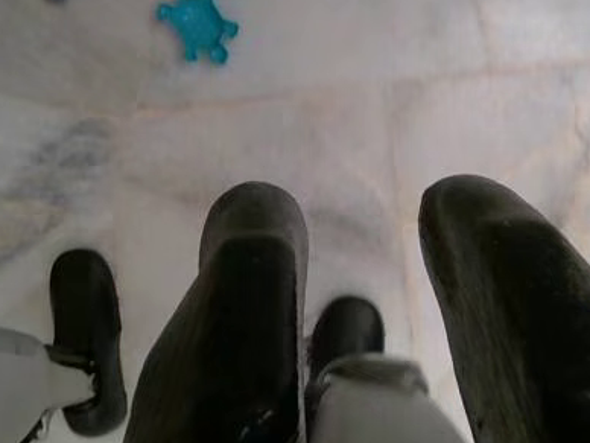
Say which is nearer to the lens: the spot at pixel x=409, y=335 or the spot at pixel x=447, y=195. The spot at pixel x=447, y=195.
how far away is the spot at pixel x=142, y=12 from the camera in this shot 63.1 cm.
Does the spot at pixel x=79, y=79 sit beyond the 200 cm mark from the camera? (yes/no) No.
How far does the spot at pixel x=34, y=192 lie from the point of view of this shot? 64.6 cm.
Q: distance between the spot at pixel x=447, y=195 and the spot at pixel x=34, y=192? 63.0 cm.
